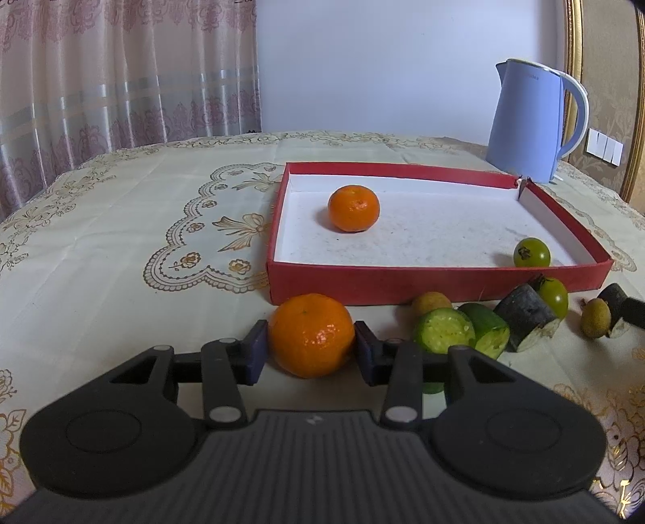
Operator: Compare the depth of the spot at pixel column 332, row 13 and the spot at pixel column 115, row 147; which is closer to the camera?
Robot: spot at pixel column 115, row 147
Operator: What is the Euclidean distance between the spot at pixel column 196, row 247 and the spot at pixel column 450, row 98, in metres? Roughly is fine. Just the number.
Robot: 1.12
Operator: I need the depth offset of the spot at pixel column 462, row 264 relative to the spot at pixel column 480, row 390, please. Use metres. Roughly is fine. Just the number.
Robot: 0.17
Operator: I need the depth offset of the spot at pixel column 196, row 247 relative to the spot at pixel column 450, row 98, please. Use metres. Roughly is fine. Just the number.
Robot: -0.71
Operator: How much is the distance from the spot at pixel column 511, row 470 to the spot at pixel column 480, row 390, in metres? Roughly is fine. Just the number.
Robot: 0.03
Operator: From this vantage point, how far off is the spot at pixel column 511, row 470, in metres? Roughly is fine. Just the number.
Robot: 0.04
